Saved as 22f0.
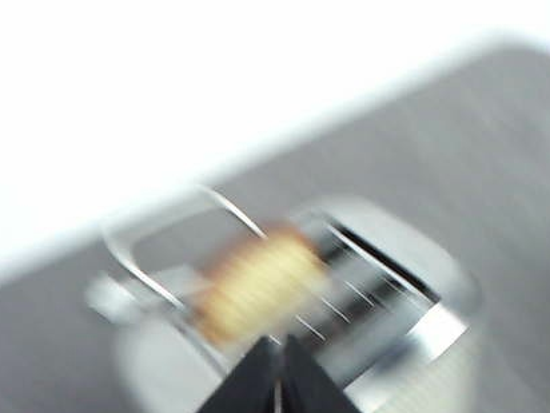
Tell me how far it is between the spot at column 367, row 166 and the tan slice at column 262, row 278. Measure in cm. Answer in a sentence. As the crow flies, the spot at column 367, row 166 to the tan slice at column 262, row 278 is 49.6cm.
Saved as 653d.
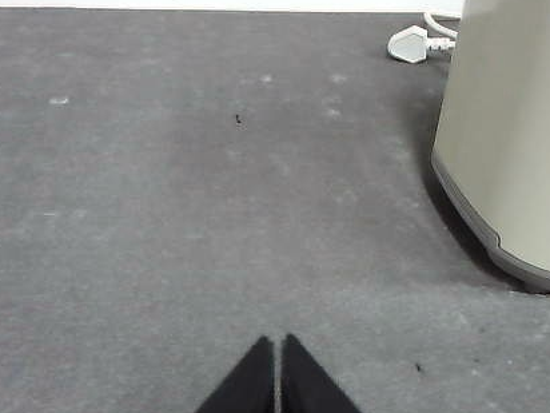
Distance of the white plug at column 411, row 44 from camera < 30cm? no
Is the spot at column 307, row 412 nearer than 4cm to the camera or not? no
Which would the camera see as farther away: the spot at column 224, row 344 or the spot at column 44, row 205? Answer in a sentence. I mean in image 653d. When the spot at column 224, row 344 and the spot at column 44, row 205 are compared by camera distance, the farther is the spot at column 44, row 205.
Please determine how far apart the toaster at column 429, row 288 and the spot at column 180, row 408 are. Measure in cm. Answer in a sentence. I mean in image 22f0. The vector from the toaster at column 429, row 288 to the spot at column 180, row 408 has a length of 19.5cm.
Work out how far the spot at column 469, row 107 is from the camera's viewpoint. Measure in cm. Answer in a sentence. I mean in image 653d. The camera is separated from the spot at column 469, row 107 by 33.1cm.
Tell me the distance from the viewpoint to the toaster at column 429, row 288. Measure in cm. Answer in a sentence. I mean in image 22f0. In camera coordinates, the toaster at column 429, row 288 has a depth of 44.4cm.
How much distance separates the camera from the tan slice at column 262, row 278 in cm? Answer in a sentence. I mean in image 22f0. The distance between the lens and the tan slice at column 262, row 278 is 43.3cm.
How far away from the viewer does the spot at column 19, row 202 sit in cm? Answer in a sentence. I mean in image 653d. The distance from the camera to the spot at column 19, row 202 is 37.3cm.
